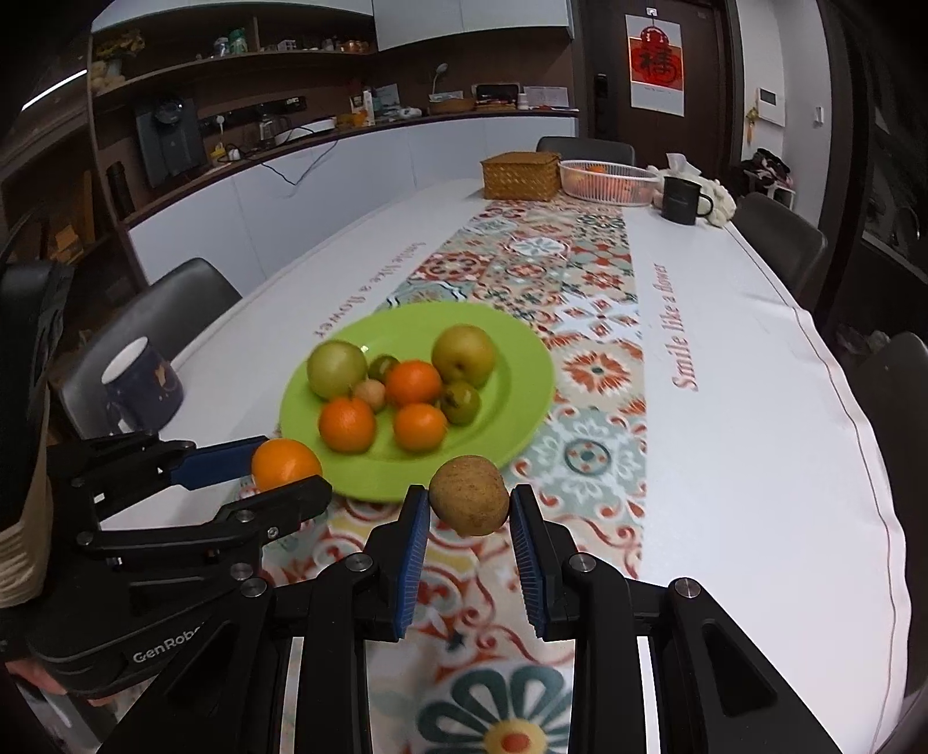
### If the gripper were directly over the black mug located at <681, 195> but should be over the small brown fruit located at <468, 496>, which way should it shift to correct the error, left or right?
left

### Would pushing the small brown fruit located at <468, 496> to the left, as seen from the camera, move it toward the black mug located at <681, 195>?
no

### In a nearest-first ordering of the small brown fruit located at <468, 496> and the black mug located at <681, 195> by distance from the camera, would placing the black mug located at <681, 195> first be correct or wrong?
wrong

